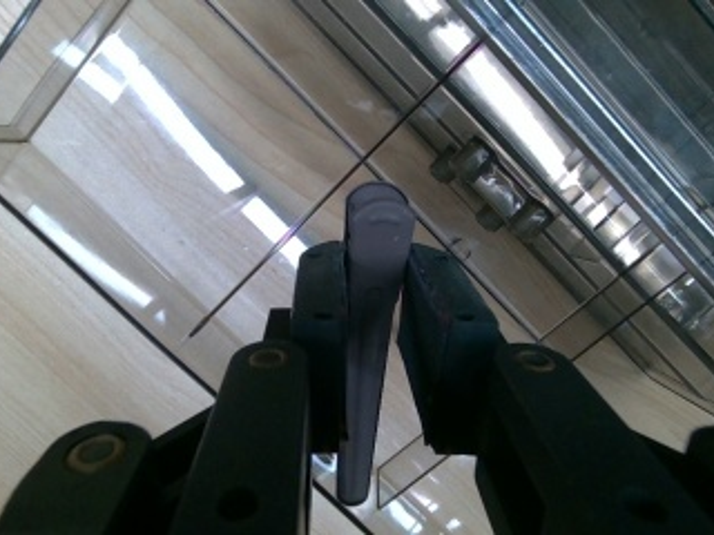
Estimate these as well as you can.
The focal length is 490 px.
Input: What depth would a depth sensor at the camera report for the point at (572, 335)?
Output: 21.3 centimeters
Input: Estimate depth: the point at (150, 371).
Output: 21.0 centimeters
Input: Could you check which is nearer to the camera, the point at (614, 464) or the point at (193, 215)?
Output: the point at (614, 464)
